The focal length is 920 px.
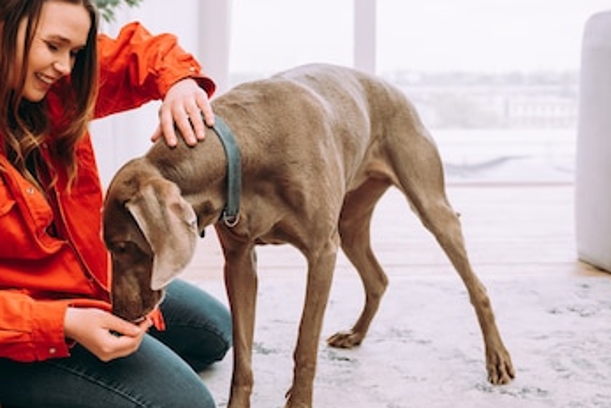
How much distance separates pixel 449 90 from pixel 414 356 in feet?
13.5

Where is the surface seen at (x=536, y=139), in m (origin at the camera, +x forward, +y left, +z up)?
(6.46, -1.59, 0.45)

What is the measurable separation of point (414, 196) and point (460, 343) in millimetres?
504

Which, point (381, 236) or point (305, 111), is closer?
point (305, 111)

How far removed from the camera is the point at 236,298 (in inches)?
77.1

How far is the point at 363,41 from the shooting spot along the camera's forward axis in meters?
5.62

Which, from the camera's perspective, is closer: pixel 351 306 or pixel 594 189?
pixel 351 306

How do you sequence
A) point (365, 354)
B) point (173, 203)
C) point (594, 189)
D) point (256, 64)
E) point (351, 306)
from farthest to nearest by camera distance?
point (256, 64) > point (594, 189) > point (351, 306) > point (365, 354) > point (173, 203)

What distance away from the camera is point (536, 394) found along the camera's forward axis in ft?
7.08

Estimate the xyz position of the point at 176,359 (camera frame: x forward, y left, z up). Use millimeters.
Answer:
(1887, 266, -323)

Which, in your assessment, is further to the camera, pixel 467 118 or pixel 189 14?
pixel 467 118

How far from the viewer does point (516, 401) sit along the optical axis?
2.11 m

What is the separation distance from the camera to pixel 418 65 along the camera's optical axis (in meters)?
6.16

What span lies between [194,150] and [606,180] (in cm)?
206

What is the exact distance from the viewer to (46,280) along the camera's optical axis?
180 centimetres

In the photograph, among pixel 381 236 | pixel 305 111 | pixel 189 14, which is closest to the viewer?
pixel 305 111

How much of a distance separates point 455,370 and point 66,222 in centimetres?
106

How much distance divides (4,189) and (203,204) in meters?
0.38

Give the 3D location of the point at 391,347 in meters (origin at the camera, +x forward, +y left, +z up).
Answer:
(2.50, -0.23, -0.39)

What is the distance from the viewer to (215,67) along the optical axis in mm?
4986

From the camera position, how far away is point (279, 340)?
256 centimetres

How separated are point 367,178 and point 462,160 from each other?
4175 millimetres

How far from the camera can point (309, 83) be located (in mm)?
2049
